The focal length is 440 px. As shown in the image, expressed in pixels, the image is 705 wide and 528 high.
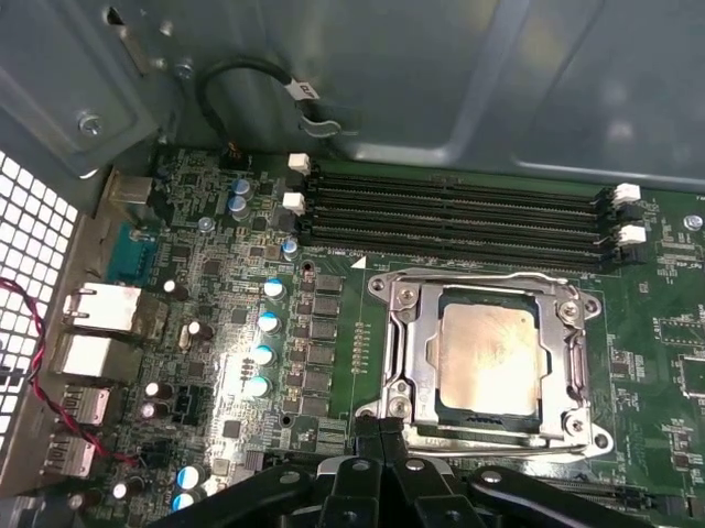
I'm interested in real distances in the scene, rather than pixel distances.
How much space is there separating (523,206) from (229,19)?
0.147 m

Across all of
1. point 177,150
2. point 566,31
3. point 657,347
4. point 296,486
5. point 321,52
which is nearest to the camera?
point 296,486

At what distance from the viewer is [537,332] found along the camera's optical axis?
0.182m

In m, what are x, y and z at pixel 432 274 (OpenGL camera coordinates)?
(0.036, -0.002, -0.192)

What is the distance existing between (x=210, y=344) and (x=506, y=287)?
0.426 ft

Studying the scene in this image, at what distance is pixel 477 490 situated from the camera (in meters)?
0.104

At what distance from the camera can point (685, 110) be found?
163mm

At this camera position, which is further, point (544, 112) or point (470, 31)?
point (544, 112)

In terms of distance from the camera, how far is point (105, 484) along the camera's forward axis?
0.164 m

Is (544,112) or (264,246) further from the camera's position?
(264,246)

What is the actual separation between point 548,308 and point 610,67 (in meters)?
0.094

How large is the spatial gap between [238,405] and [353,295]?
0.066 m

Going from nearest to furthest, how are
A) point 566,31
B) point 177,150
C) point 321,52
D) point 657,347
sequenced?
point 566,31 < point 321,52 < point 657,347 < point 177,150

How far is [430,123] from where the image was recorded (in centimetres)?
19.1

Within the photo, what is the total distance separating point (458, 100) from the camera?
174 millimetres

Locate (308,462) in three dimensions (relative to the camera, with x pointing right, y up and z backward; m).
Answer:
(-0.016, -0.076, -0.170)

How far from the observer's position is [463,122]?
186 millimetres

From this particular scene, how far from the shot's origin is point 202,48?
15.9 centimetres

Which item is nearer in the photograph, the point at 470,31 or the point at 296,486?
the point at 296,486

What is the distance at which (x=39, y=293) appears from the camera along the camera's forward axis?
147 millimetres

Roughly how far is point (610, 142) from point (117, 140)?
198 mm

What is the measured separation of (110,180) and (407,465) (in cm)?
15.7

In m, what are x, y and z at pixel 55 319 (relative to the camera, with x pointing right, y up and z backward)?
(-0.106, -0.018, -0.155)
